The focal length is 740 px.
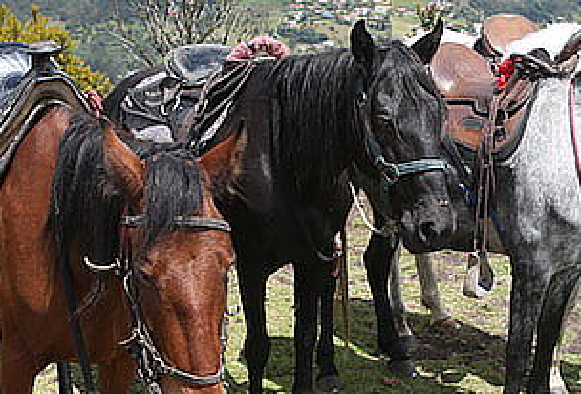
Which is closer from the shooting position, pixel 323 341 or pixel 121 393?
pixel 121 393

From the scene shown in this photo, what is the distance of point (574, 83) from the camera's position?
13.8 feet

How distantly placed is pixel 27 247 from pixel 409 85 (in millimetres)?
1809

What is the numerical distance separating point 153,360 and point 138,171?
24.9 inches

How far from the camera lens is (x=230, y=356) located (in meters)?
5.87

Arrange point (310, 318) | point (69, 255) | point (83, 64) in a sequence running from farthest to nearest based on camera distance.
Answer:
point (83, 64) → point (310, 318) → point (69, 255)

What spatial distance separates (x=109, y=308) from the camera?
295 centimetres

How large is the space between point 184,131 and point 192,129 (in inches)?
3.6

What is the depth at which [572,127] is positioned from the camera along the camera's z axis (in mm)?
4053

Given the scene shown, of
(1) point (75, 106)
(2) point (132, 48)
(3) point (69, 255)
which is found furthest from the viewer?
(2) point (132, 48)

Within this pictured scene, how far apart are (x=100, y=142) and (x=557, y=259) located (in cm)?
260

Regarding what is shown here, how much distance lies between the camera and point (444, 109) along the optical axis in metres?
3.62

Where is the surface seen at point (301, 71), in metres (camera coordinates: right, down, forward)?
(0.06, -0.69, 4.10)

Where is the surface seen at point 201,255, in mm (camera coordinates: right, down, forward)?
(-277, 186, 2405)

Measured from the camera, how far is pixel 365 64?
12.1ft

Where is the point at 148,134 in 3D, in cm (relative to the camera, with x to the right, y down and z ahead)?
(-91, -40, 496)

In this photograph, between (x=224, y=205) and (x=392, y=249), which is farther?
(x=392, y=249)

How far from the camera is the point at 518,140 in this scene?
13.4 ft

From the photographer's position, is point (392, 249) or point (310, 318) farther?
point (392, 249)

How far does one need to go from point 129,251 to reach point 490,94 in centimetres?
262

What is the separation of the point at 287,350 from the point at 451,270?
2.44 m

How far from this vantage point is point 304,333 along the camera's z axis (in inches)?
177

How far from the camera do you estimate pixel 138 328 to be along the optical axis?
2.52 metres
